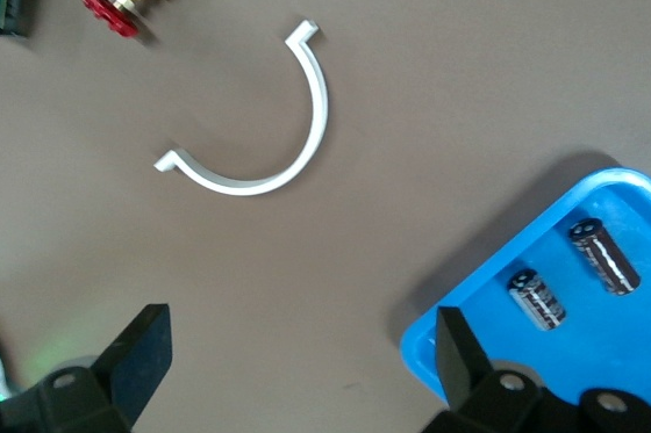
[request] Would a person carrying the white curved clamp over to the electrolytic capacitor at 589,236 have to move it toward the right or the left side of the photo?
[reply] Right
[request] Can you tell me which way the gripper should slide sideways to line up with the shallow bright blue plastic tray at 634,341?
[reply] Right
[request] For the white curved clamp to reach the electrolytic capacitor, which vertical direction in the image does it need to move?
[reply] Down
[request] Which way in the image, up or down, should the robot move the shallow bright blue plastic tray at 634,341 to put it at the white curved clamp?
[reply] Up
